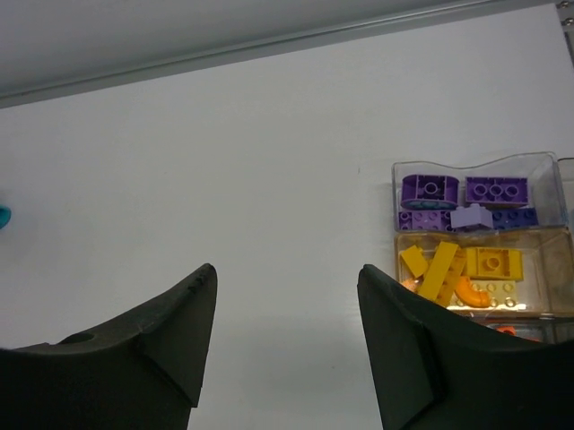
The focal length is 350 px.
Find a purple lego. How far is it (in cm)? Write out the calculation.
Location: (425, 192)
Endpoints: (402, 192), (457, 192)
Size in pixels = 457 − 402 = 55 px
True size ≈ 6.0 cm
Distance from the camera = focal length × true size / size in pixels = 350 × 6.0 / 55 = 38.2 cm
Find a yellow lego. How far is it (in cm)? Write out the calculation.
Location: (487, 263)
Endpoints: (467, 262), (521, 264)
Size in pixels = √((521 − 467)² + (264 − 262)²) = 54 px
True size ≈ 5.4 cm
Distance from the camera = focal length × true size / size in pixels = 350 × 5.4 / 54 = 35.0 cm
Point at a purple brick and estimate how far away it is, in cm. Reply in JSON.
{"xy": [505, 219], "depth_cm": 38.7}
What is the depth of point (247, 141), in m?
0.52
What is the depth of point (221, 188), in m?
0.51
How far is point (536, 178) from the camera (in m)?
0.39
